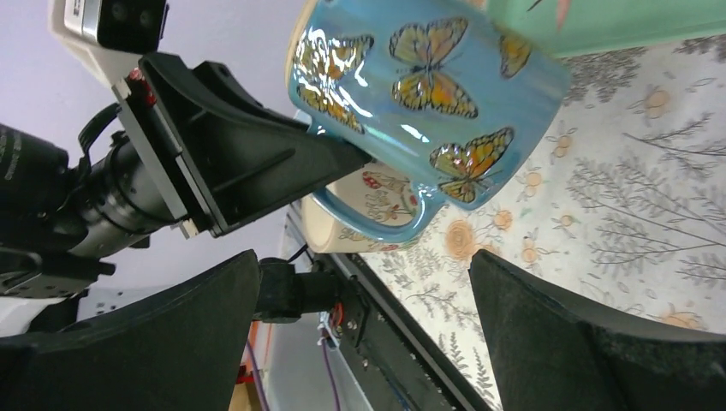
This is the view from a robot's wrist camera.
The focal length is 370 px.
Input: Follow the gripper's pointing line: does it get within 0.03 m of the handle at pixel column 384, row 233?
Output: nope
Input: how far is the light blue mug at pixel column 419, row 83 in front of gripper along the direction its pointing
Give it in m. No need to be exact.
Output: 0.05 m
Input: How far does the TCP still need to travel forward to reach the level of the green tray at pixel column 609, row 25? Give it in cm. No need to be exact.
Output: 17 cm
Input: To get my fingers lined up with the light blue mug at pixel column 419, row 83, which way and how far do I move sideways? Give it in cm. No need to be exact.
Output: right 2 cm
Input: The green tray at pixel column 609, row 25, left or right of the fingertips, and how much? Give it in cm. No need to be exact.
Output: right 16 cm
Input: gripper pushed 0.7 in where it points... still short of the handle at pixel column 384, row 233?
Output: yep
